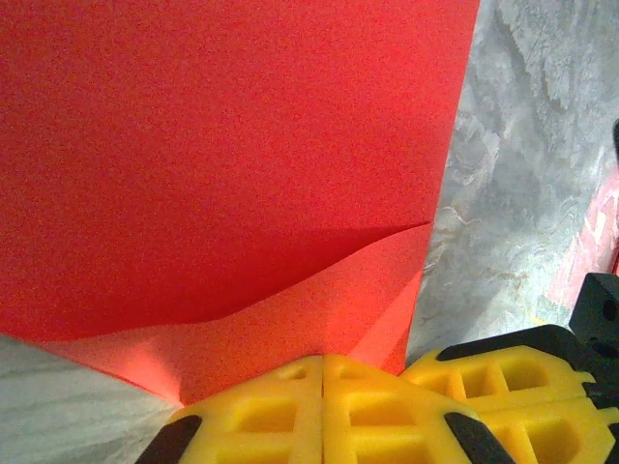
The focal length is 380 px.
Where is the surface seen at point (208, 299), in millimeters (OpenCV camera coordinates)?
(-19, 12, 66)

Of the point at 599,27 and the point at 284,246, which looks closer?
the point at 284,246

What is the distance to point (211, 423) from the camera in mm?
61

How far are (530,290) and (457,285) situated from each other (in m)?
0.086

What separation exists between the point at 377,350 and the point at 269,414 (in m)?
0.044

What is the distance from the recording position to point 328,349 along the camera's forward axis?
92 mm

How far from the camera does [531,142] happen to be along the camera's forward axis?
0.145m

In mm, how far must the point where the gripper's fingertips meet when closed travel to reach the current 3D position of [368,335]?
18

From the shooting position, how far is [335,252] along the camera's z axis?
85 millimetres

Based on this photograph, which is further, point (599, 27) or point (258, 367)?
point (599, 27)

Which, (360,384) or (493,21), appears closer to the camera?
(360,384)

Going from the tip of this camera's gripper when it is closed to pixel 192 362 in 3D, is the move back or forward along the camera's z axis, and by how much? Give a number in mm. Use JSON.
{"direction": "back", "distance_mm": 26}

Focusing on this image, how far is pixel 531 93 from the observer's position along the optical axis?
0.134m

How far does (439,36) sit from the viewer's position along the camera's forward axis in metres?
0.090

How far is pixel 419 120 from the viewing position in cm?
9.3

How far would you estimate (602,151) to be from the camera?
21.4 centimetres

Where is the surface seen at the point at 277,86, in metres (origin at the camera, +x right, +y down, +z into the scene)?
(-0.006, -0.025, 0.065)

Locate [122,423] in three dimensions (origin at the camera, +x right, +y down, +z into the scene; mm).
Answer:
(-32, 32, 63)

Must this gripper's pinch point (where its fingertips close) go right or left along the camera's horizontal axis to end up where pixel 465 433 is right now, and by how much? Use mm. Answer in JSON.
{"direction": "right", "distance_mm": 22}

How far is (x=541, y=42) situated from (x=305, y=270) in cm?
11.8

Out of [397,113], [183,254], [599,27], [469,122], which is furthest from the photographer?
[599,27]

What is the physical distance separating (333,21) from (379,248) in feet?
0.170

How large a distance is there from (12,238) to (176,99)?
28mm

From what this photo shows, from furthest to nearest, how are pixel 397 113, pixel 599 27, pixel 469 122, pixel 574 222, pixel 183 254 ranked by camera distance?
pixel 574 222, pixel 599 27, pixel 469 122, pixel 397 113, pixel 183 254

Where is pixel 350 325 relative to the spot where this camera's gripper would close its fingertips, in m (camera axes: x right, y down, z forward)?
(0.008, -0.012, 0.002)

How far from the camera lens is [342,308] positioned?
0.091m

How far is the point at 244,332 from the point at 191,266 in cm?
1.9
